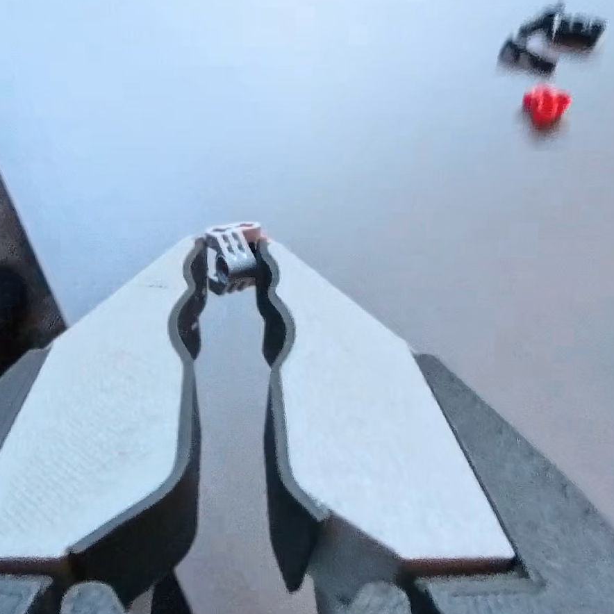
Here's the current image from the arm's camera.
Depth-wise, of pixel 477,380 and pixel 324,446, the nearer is pixel 324,446.
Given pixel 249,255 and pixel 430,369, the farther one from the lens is pixel 249,255.
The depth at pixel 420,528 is 71 mm.
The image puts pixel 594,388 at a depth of 207 mm.
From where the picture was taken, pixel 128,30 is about 248 mm away.
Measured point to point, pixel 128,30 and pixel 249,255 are 173 mm apart.
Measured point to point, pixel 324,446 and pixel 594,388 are 158 mm apart.
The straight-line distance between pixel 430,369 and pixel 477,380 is 115 mm.
